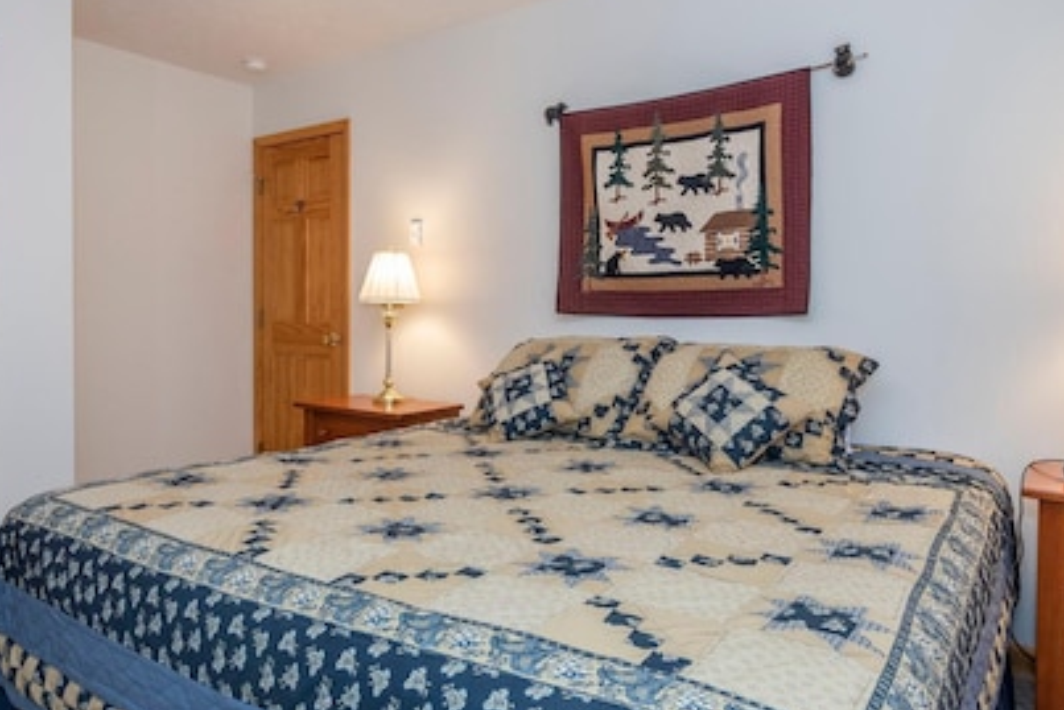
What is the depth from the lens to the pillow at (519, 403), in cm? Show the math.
Edge pixels: (531, 361), (531, 437)
True size parallel to the image plane: about 27.0 cm
Size in pixels = 437 - 361 = 76 px
Focal length: about 800 px
Distance from the camera = focal length * true size / size in pixels = 800 * 27.0 / 76 = 284.2 cm
